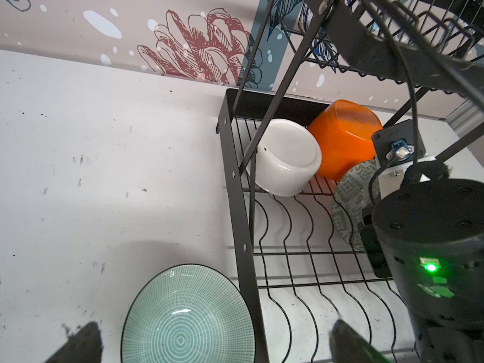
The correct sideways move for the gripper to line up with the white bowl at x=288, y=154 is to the right.
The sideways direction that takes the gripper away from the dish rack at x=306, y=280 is left.
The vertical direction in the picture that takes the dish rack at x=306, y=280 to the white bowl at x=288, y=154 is up.
